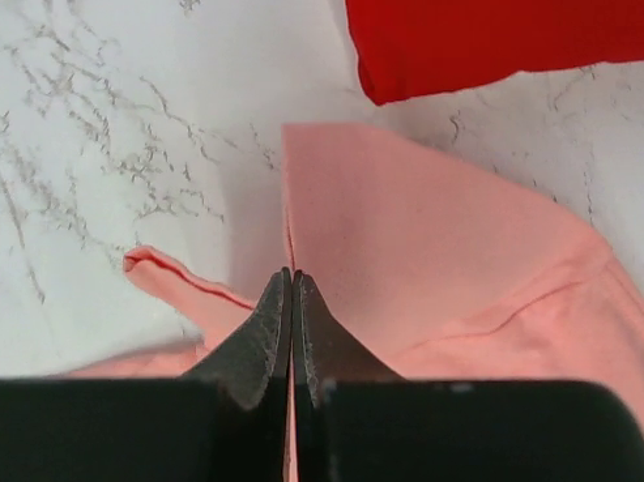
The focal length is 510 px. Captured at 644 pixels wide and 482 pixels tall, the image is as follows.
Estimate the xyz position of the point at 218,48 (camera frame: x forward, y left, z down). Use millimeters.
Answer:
(285, 59, -110)

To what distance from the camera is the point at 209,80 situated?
0.288 metres

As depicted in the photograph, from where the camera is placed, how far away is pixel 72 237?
30.5cm

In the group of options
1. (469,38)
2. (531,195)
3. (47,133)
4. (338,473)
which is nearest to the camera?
(338,473)

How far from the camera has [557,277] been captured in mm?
269

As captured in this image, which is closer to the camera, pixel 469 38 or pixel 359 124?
pixel 469 38

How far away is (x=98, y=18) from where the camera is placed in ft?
0.956

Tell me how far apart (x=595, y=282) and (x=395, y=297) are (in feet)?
0.334

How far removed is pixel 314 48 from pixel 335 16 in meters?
0.021

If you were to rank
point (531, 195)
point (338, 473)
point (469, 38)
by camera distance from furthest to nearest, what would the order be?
point (531, 195)
point (469, 38)
point (338, 473)

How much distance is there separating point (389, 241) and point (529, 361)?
98 mm

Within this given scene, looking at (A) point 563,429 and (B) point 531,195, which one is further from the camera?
(B) point 531,195

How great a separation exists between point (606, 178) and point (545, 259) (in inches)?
2.13

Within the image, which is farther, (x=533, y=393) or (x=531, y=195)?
(x=531, y=195)

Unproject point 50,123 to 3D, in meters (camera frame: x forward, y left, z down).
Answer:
(0.300, 0.166, -0.072)

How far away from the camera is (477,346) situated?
11.14 inches

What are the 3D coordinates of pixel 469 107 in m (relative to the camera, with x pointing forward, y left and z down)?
(0.274, -0.079, -0.072)

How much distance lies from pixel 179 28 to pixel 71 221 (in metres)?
0.133

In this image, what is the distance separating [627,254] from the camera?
0.895 feet

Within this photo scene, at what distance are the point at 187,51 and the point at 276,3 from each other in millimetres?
58

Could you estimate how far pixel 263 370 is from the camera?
3.21 inches

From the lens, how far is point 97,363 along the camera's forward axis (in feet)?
1.019

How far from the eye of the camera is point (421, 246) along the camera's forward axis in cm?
27.6
